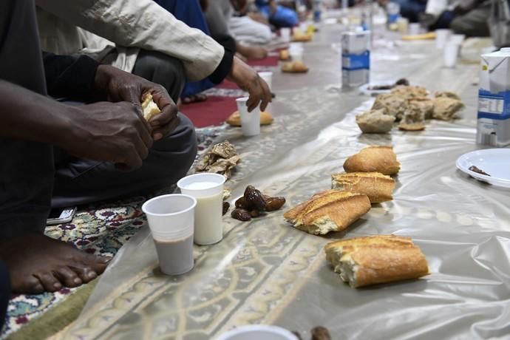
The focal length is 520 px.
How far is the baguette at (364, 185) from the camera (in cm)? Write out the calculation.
Edges: (331, 187), (395, 187)
Real size ≈ 14.5 cm
Apparent size = 395 - 331 = 64 px
Depth = focal length · real size / apparent size = 520 · 14.5 / 64 = 117.8 cm
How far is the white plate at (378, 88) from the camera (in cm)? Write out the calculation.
Edges: (358, 90), (394, 85)
Real size ≈ 16.7 cm
Apparent size = √((394 - 358)² + (90 - 85)²) = 36 px
Depth = focal length · real size / apparent size = 520 · 16.7 / 36 = 241.2 cm
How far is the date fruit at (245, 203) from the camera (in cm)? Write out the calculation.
Edges: (234, 203), (253, 207)
Real size ≈ 4.4 cm
Apparent size = √((253 - 234)² + (207 - 203)²) = 19 px
Depth = focal length · real size / apparent size = 520 · 4.4 / 19 = 120.4 cm
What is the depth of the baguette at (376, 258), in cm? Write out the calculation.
Edges: (330, 267), (423, 252)
Real size ≈ 15.8 cm
Apparent size = √((423 - 330)² + (267 - 252)²) = 94 px
Depth = focal length · real size / apparent size = 520 · 15.8 / 94 = 87.4 cm
